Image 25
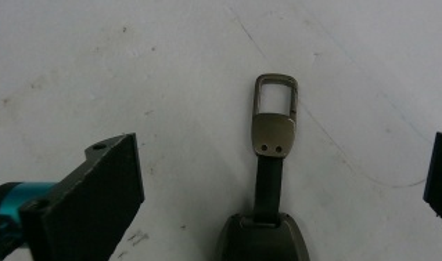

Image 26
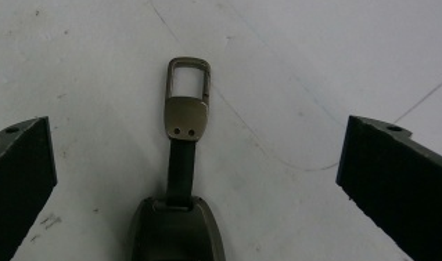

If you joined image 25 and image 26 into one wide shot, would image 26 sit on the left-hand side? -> No.
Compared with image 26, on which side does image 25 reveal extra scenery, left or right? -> Left.
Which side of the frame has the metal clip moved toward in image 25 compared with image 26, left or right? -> Right.
